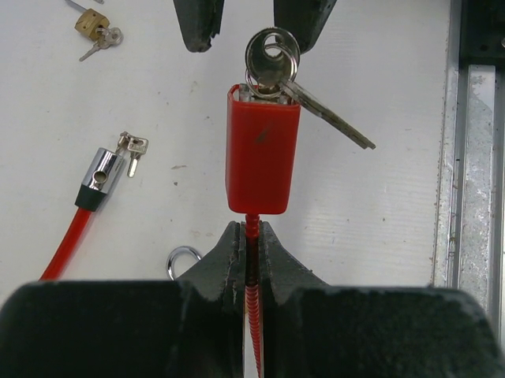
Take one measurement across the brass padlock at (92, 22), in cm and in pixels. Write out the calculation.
Real span ≈ 2.9 cm
Edges: (83, 34), (100, 14)
Span in pixels = √((100 − 83)² + (34 − 14)²) = 26 px
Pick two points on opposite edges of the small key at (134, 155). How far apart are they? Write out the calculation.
Real span ≈ 4.0 cm
Edges: (129, 177), (139, 138)
Span in pixels = √((139 − 129)² + (177 − 138)²) = 40 px
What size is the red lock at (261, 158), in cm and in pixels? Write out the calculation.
Real span ≈ 3.1 cm
Edges: (260, 213), (264, 100)
Span in pixels = √((264 − 260)² + (213 − 100)²) = 113 px
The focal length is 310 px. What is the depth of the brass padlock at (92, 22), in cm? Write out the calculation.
Depth = focal length × real span / span in pixels = 310 × 2.9 / 26 = 34.6 cm
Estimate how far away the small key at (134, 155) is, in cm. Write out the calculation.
Depth = focal length × real span / span in pixels = 310 × 4.0 / 40 = 31.0 cm
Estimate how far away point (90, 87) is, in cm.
33.9
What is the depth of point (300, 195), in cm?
27.6
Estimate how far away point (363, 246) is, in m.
0.258
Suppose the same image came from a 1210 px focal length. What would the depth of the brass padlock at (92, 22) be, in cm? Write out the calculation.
Depth = focal length × real span / span in pixels = 1210 × 2.9 / 26 = 135.0 cm
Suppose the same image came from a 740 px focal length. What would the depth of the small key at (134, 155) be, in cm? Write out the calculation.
Depth = focal length × real span / span in pixels = 740 × 4.0 / 40 = 74.0 cm
